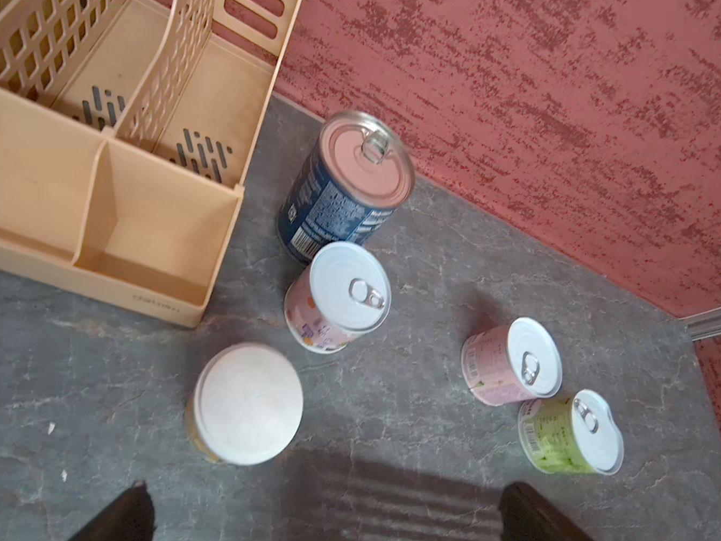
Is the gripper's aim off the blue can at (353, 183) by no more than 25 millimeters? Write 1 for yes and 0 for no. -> 0
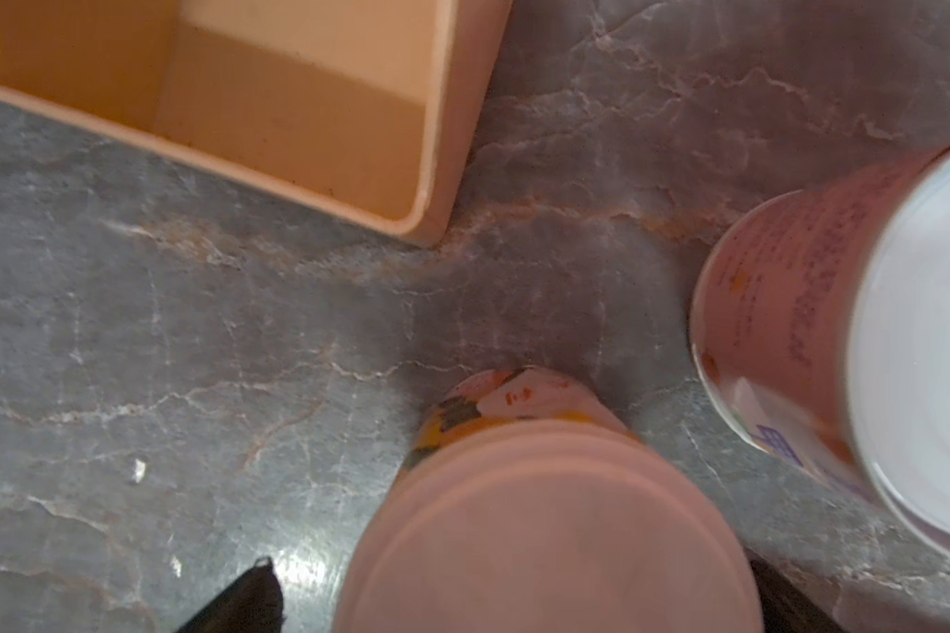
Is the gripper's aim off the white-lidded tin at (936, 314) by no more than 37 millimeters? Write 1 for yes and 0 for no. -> 0
